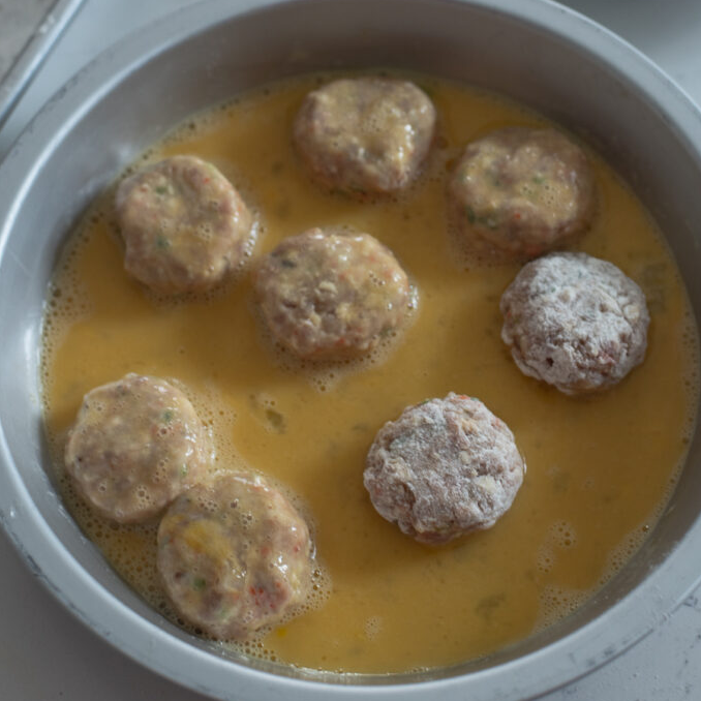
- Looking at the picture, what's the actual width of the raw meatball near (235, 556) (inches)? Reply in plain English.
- A grasp on the raw meatball near (235, 556) requires a jaw opening of about 1.8 in.
